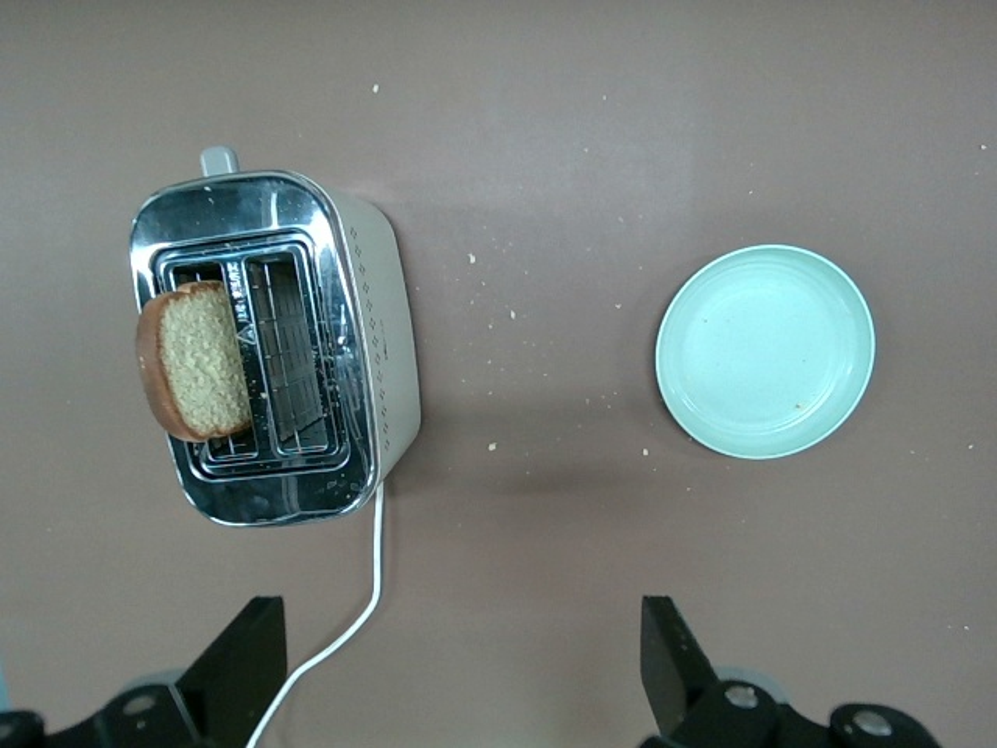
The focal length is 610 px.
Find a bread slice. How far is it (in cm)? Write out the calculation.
Position in the image: (184, 338)
Edge pixels: (176, 290), (205, 440)
Span in pixels = sqrt((205 - 176)^2 + (440 - 290)^2) = 153 px
Physical span ≈ 10.0 cm
Depth = focal length * physical span / span in pixels = 610 * 10.0 / 153 = 39.9 cm
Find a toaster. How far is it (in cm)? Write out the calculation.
Position in the image: (302, 256)
Edge pixels: (247, 171), (313, 519)
Span in pixels = sqrt((313 - 247)^2 + (519 - 171)^2) = 354 px
Physical span ≈ 24.2 cm
Depth = focal length * physical span / span in pixels = 610 * 24.2 / 354 = 41.7 cm
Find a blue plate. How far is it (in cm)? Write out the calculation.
Position in the image: (767, 335)
Edge pixels: (665, 401), (863, 302)
Span in pixels = sqrt((863 - 665)^2 + (401 - 302)^2) = 221 px
Physical span ≈ 19.7 cm
Depth = focal length * physical span / span in pixels = 610 * 19.7 / 221 = 54.4 cm
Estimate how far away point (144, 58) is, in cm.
55.7
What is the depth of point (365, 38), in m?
0.54
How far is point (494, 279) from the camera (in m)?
0.58
